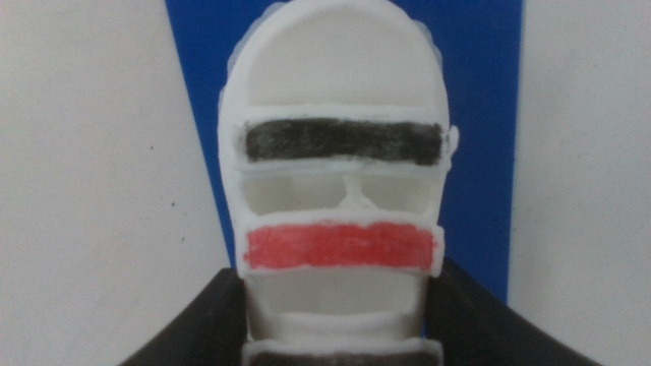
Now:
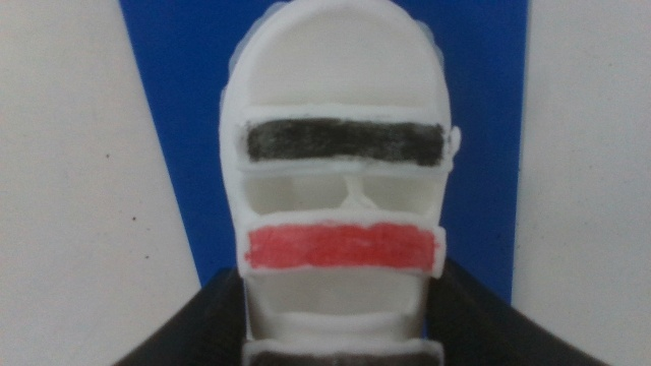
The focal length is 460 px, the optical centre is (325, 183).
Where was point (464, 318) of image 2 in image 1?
on the gripper
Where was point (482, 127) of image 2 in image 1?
[482, 121]
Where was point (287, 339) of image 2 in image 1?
moved
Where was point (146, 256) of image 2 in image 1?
[182, 238]
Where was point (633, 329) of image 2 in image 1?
[621, 308]
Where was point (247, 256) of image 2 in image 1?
moved
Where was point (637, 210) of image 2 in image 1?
[622, 197]
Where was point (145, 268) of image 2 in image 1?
[181, 249]
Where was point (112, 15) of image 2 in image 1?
[161, 25]
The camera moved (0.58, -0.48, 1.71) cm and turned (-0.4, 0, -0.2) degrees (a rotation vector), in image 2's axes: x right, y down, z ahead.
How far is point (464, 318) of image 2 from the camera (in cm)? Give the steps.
Same point in image 1: it moves with the camera, so can't triangulate
Depth ≈ 9.6 cm
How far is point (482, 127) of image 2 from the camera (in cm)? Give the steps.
Same point in image 1: (482, 121)
Lens distortion: small
Without the rotation = (482, 121) rotated by (0.4, 0, 0.2) degrees = (482, 118)
Disparity in y = 118 - 127 = -9 px, too small to triangulate
Depth ≈ 13.2 cm
